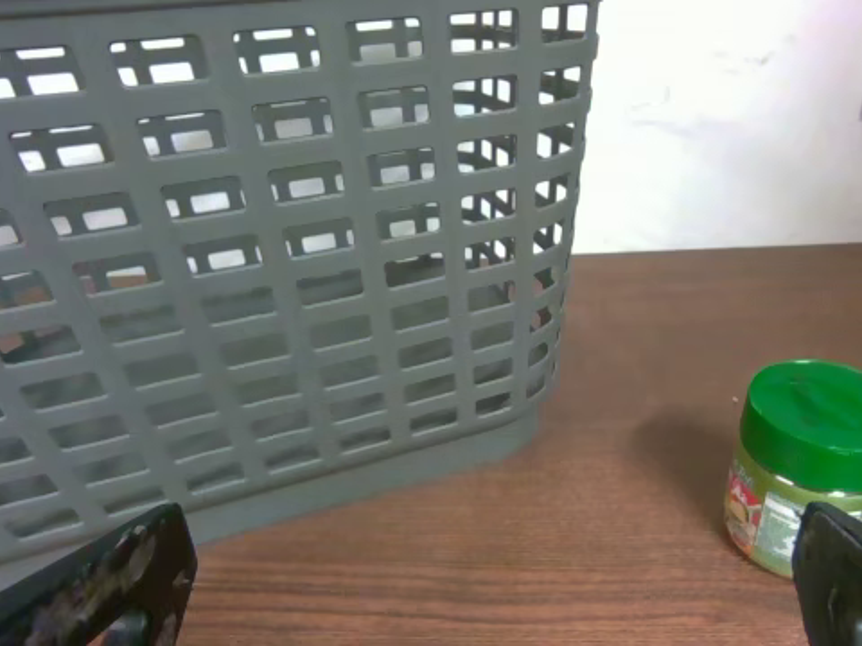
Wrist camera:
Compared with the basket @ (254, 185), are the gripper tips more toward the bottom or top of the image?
The gripper tips are nearer the bottom of the image than the basket @ (254, 185).

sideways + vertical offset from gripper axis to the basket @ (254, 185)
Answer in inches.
In gripper coordinates, pointing the fingers straight at the basket @ (254, 185) calls for a shift of 3.5 inches to the left and 1.1 inches up.

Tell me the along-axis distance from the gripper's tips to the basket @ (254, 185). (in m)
0.137 meters ahead.

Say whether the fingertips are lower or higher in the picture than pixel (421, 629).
The fingertips are higher in the picture.

